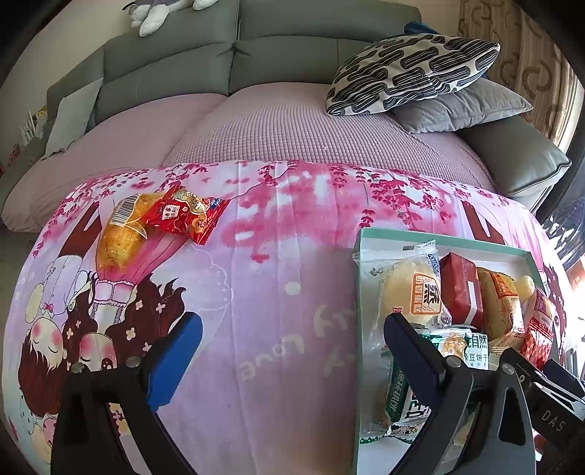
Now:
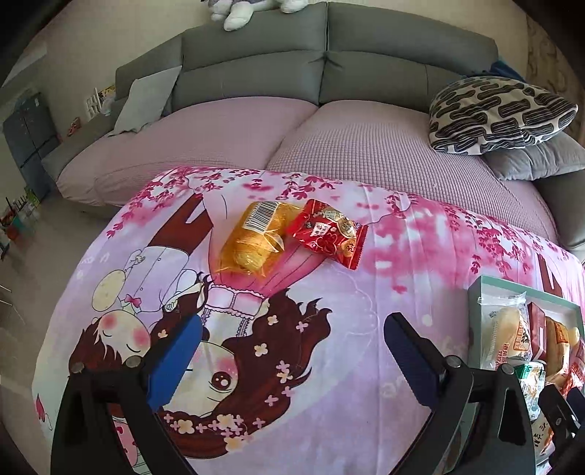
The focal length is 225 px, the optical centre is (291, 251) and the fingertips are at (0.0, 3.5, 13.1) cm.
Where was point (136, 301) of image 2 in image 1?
[50, 307]
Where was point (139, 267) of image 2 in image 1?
[51, 277]
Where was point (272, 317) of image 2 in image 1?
[138, 302]
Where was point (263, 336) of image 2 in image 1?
[132, 321]
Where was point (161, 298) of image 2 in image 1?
[65, 300]
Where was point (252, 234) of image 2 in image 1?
[115, 228]
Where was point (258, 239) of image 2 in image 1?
[119, 232]
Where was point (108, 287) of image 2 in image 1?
[34, 300]
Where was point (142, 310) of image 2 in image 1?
[54, 314]
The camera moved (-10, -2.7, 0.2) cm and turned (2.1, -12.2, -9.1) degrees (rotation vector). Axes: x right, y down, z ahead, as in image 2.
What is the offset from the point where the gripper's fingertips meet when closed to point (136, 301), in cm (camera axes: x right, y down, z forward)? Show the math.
In image 1: (50, 307)
Lens distortion: too large to triangulate
Depth by eye ≈ 21.3 cm
Right of the camera ≈ -18.2 cm
Down from the camera ≈ 5.8 cm
Offset = (right, down, depth) - fingertips = (-18.2, 5.8, 21.3) - (0.0, 3.5, 13.1) = (-18.2, 2.3, 8.2) cm
Would the fingertips close on that exact spot? no
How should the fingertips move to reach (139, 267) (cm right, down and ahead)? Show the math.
In image 1: (51, 277)
Lens distortion: too large to triangulate
Depth by eye ≈ 24.0 cm
Right of the camera ≈ -19.6 cm
Down from the camera ≈ 2.0 cm
Offset = (right, down, depth) - fingertips = (-19.6, 2.0, 24.0) - (0.0, 3.5, 13.1) = (-19.6, -1.5, 10.9) cm
Would the fingertips close on that exact spot? no
